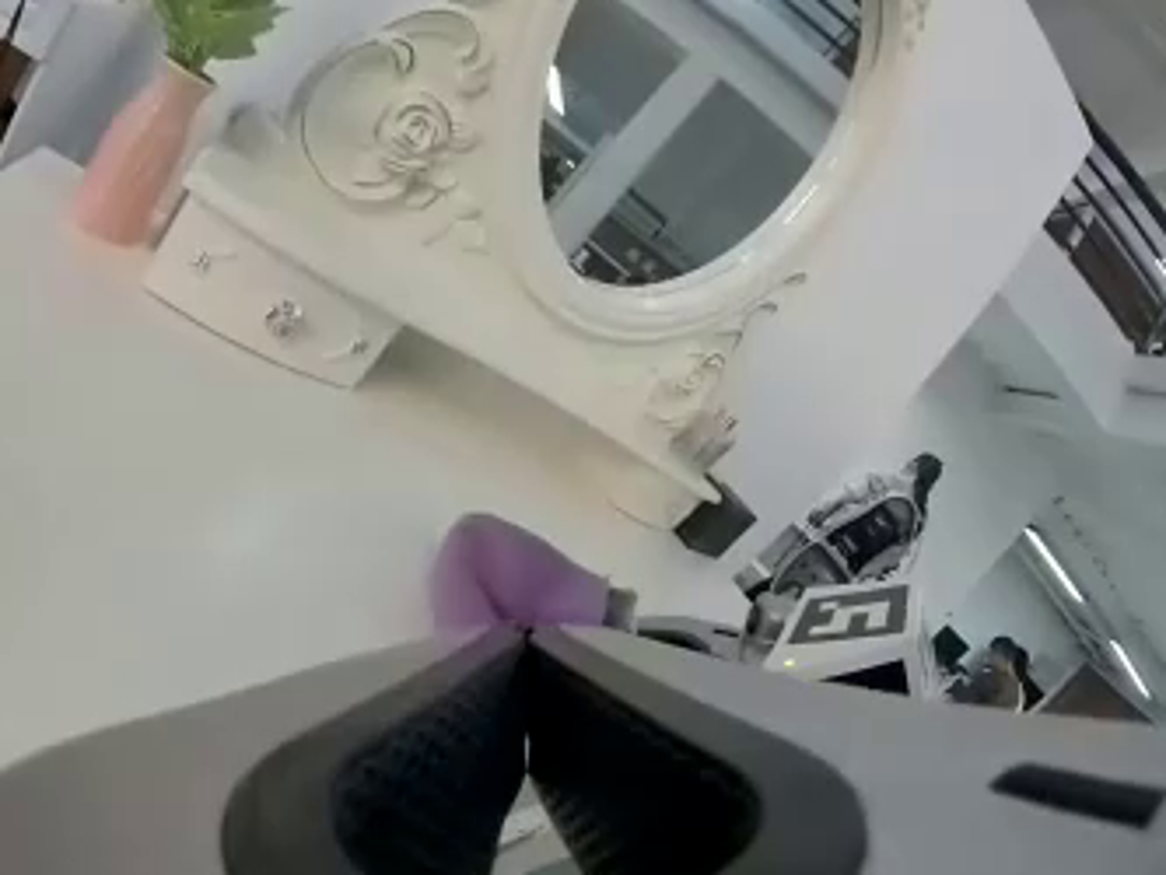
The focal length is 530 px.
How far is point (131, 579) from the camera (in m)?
0.168
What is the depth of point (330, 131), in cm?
38.9
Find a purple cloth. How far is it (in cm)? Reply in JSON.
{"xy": [498, 572], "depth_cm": 28.8}
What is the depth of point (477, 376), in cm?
59.5
